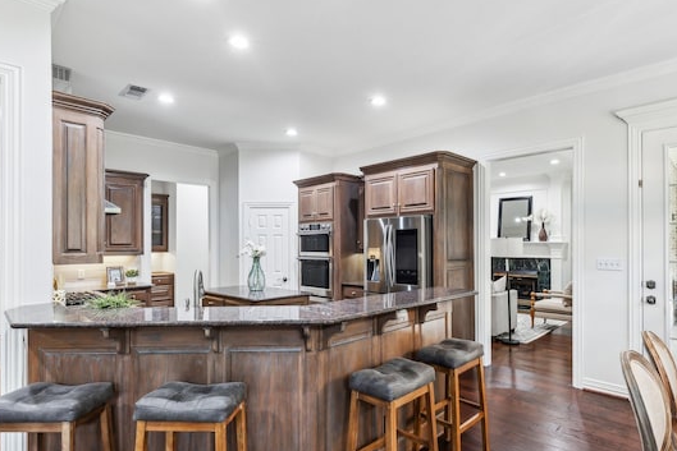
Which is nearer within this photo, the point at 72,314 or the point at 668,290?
the point at 72,314

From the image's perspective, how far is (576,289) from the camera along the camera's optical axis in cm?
366

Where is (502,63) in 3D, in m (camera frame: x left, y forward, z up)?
(-1.39, 3.26, 1.37)

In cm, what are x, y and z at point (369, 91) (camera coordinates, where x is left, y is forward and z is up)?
(-32, 394, 135)

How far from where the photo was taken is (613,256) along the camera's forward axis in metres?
3.45

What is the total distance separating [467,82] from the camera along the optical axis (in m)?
3.66

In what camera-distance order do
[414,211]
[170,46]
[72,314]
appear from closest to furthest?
[72,314], [170,46], [414,211]

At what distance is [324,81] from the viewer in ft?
12.1

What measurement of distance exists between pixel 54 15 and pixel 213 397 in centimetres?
263

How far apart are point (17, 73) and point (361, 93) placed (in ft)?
8.95

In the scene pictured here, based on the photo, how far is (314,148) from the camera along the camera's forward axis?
6138 millimetres

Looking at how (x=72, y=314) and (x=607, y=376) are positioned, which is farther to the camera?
(x=607, y=376)

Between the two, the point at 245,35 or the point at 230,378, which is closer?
the point at 230,378

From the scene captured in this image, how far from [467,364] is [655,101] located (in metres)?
2.85

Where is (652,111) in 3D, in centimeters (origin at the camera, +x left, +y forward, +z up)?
(-269, 325, 97)

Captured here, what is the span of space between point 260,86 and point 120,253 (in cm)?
317

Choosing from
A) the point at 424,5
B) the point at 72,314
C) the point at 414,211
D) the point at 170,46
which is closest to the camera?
the point at 72,314

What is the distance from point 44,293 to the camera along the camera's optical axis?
2324 millimetres

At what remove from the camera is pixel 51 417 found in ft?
5.43

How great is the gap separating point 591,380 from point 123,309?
13.0 feet

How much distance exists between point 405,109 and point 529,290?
18.4ft

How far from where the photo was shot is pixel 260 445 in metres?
1.98

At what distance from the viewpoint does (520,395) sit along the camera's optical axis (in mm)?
3432
